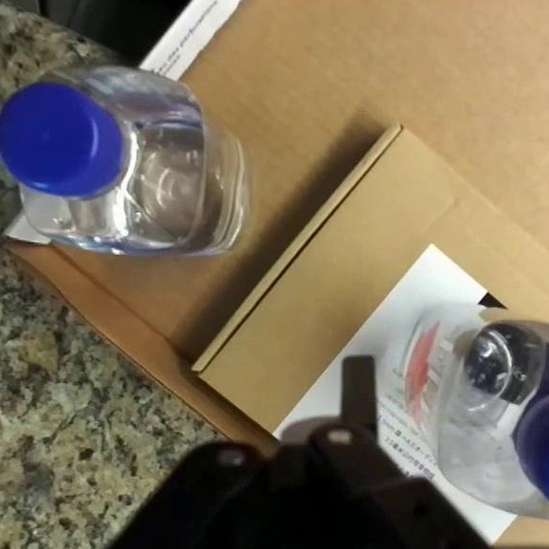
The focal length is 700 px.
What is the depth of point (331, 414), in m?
0.364
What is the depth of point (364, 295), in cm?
35.7
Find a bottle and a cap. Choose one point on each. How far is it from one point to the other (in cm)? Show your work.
Bottle: pixel (125, 167), depth ≈ 21.1 cm
Cap: pixel (58, 131), depth ≈ 19.1 cm
Difference in the image plane ≈ 1.3 cm
Depth difference = 21.1 - 19.1 = 2.0 cm
Distance = √(difference in the image plane² + depth difference²) = √(1.3² + 2.0²) = 2.4 cm
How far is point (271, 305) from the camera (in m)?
0.356
